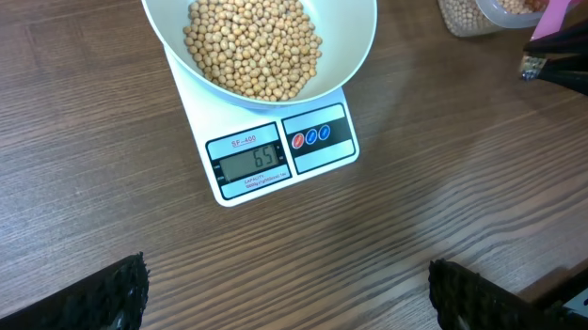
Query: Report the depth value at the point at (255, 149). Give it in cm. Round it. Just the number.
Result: 28
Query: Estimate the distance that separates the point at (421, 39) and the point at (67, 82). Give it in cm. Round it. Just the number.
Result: 38
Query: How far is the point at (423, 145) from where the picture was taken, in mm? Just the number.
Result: 356
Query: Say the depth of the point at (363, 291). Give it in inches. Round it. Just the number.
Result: 13
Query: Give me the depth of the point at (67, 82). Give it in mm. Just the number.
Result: 262
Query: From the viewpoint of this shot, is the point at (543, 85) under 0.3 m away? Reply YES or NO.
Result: NO.
